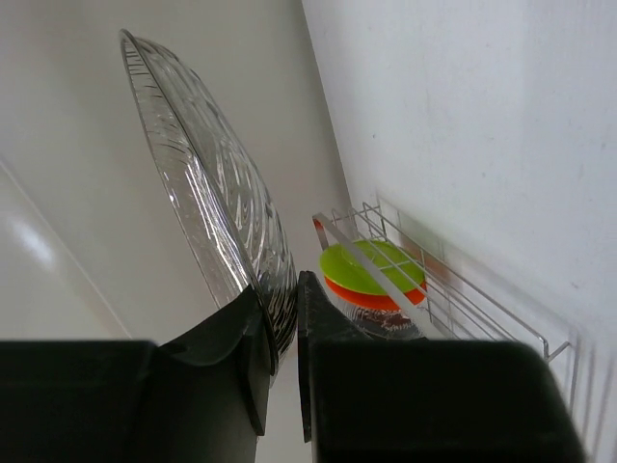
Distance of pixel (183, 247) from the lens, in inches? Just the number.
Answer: 28.9
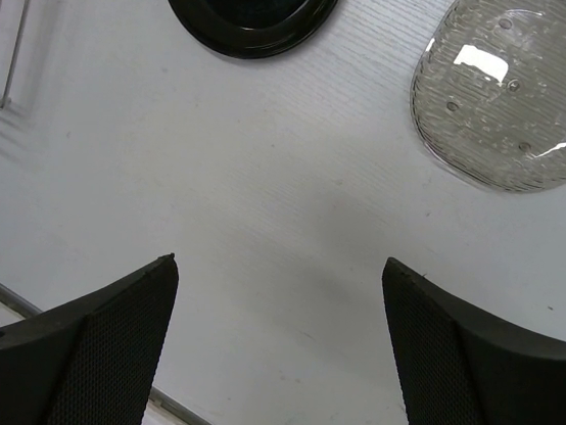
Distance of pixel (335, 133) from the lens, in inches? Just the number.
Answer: 13.0
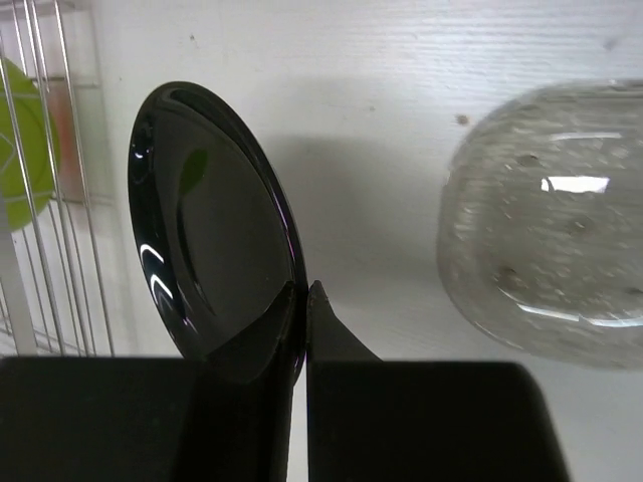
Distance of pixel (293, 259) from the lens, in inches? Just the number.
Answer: 5.9
